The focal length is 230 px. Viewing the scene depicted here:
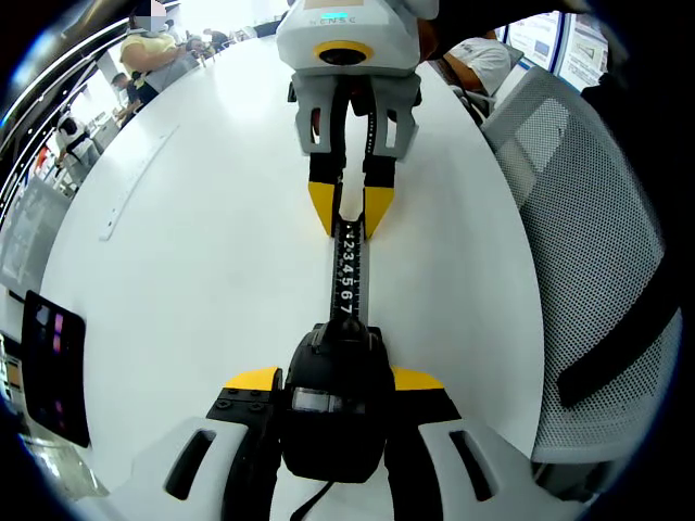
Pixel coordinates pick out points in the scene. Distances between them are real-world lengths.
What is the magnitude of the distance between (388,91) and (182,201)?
0.891 ft

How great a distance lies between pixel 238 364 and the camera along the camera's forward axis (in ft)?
0.54

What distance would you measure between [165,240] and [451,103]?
1.594ft

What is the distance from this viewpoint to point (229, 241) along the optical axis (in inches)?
8.27

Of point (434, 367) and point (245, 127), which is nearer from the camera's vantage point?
point (434, 367)

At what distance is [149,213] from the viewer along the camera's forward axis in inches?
9.64

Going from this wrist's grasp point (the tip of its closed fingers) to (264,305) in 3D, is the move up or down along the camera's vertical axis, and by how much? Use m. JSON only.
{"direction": "up", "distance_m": 0.025}

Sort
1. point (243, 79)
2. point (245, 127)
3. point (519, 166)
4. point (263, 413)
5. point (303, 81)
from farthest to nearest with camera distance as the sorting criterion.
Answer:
point (243, 79) → point (245, 127) → point (519, 166) → point (303, 81) → point (263, 413)

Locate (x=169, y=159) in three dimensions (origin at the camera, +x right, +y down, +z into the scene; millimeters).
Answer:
(-310, -192, 296)

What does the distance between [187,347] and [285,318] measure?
0.10 meters

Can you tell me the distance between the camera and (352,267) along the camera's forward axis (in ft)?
0.61

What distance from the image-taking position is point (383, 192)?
16.4cm

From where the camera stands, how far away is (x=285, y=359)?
6.52 inches

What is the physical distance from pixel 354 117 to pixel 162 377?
0.40 m

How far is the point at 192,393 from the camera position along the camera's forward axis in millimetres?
152

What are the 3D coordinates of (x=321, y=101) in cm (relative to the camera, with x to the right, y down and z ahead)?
(-1.4, -11.8, 13.5)

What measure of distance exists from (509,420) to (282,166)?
357 millimetres

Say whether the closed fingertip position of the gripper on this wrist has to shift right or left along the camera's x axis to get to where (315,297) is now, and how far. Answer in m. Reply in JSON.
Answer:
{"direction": "left", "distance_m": 0.025}

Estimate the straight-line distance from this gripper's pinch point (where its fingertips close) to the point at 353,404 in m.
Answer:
0.04

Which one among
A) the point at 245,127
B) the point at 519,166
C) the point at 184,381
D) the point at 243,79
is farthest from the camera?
the point at 243,79

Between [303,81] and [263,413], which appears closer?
[263,413]

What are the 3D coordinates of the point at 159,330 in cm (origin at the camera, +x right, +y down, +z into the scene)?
(-18.9, 6.8, 17.6)

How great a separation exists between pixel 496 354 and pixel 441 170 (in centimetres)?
20.1

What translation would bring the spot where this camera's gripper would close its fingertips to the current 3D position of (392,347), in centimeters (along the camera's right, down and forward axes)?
(3.5, 0.5, 5.0)

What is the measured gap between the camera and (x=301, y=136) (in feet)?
0.50

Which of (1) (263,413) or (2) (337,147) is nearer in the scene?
(1) (263,413)

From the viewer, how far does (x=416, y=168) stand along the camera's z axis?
0.763 feet
